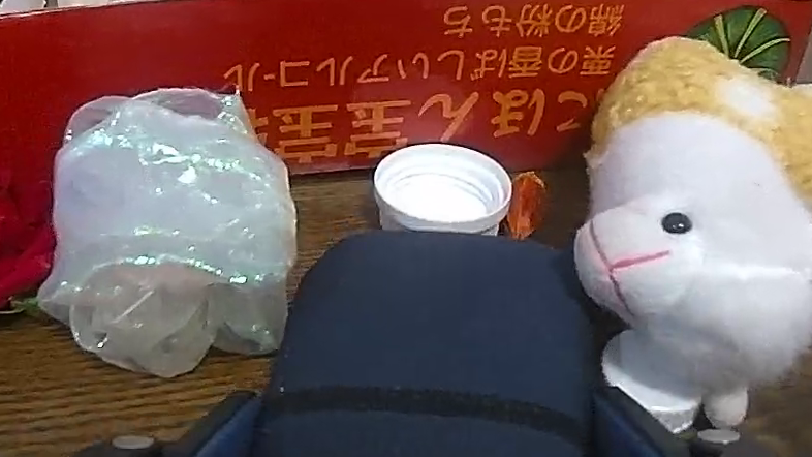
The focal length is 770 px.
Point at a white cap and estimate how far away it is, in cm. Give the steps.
Pixel: (441, 192)
Opposite edges: (372, 184), (511, 191)
Apparent span = √((511 - 372)² + (191 - 184)²) = 139 px
True span ≈ 4.2 cm
Distance from the camera = focal length · true span / apparent span = 770 · 4.2 / 139 = 23.3 cm
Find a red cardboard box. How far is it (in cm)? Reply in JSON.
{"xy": [19, 100], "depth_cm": 19.7}
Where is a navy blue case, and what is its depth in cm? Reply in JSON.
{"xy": [433, 338], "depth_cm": 15.1}
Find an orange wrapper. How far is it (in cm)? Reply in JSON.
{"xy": [530, 204], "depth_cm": 23.8}
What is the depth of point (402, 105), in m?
0.23
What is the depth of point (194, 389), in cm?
17.8
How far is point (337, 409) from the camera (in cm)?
13.5
